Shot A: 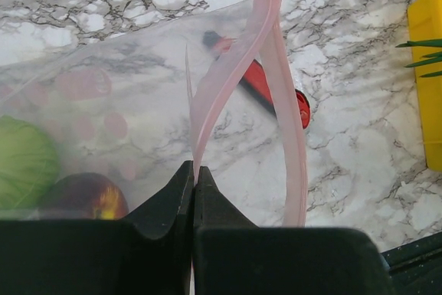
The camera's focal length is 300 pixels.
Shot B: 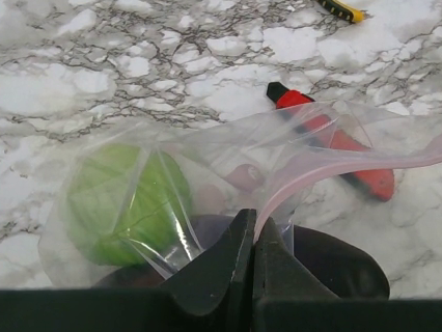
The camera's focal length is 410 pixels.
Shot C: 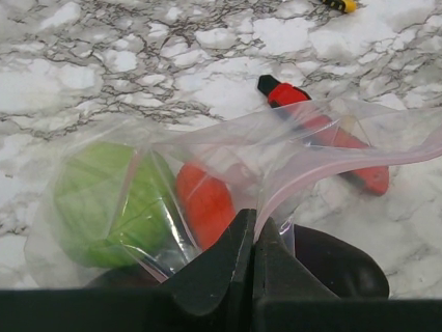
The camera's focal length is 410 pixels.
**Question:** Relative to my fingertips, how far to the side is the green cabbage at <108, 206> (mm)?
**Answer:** left by 106 mm

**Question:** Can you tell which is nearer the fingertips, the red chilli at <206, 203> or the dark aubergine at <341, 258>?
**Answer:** the dark aubergine

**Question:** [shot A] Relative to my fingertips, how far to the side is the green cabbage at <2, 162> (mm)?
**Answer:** left by 187 mm

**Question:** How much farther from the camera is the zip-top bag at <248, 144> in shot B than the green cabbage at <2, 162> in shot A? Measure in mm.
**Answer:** 104 mm

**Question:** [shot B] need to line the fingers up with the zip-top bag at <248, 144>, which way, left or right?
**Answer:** left

